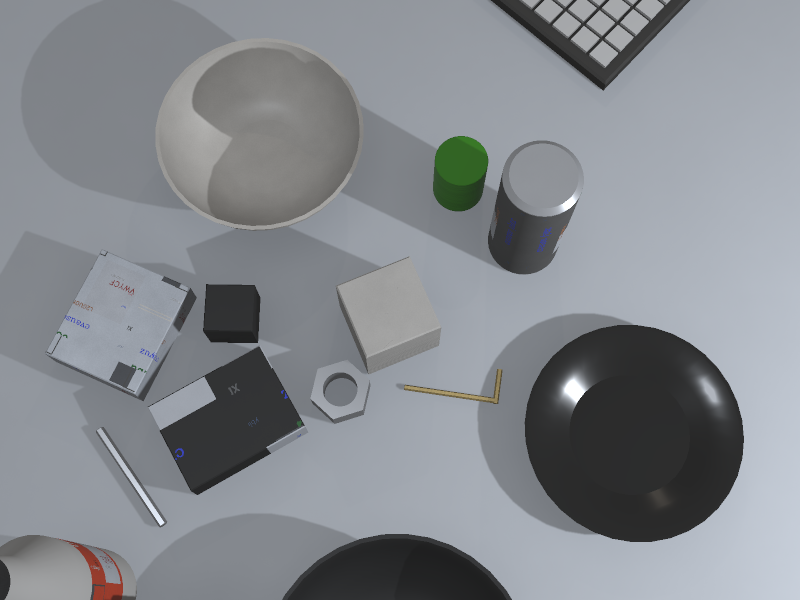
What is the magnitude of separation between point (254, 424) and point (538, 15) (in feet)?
1.289

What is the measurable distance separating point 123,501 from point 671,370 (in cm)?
40.6

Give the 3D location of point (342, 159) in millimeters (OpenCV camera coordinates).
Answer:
(-44, -106, 834)

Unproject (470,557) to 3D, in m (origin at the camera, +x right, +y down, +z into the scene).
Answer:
(0.047, 0.170, 0.726)

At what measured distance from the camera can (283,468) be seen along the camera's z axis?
0.793 m

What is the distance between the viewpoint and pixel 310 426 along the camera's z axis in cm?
80.1

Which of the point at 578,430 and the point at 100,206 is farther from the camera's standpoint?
the point at 100,206

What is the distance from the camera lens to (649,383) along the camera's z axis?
80.5 centimetres

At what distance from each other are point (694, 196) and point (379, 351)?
0.282m

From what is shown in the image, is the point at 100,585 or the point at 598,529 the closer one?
the point at 100,585

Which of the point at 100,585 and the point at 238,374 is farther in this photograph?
the point at 238,374

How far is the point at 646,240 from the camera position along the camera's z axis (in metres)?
0.839

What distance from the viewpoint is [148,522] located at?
30.80 inches

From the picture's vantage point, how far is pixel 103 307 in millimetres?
796

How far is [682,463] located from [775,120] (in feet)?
0.937

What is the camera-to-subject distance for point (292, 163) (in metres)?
0.853

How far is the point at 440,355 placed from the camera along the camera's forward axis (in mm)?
815
